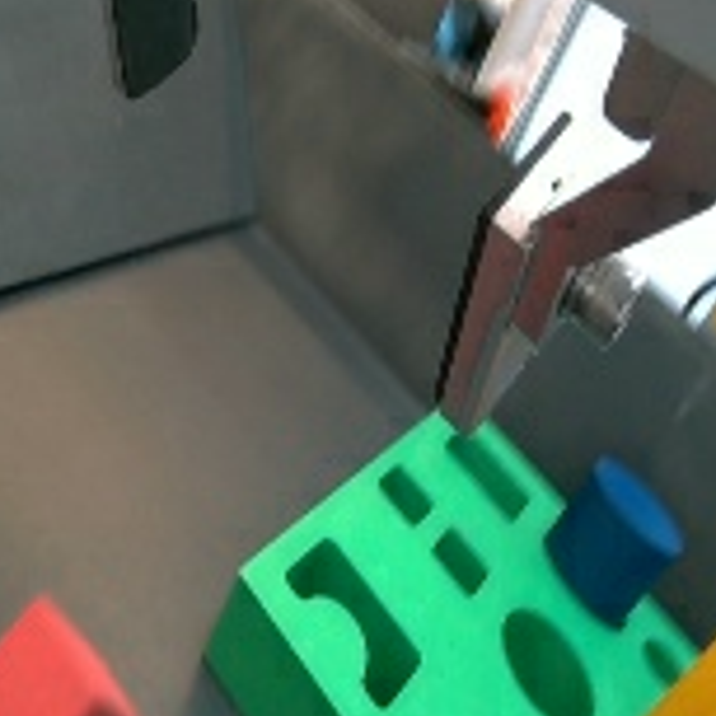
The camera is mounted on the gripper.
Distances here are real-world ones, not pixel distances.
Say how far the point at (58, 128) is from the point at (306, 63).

Around 21.7 cm, point to point.

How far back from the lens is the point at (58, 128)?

Looks like 45.2 cm.

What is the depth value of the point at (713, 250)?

I'd estimate 60.2 cm.

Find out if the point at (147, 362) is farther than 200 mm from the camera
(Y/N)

Y

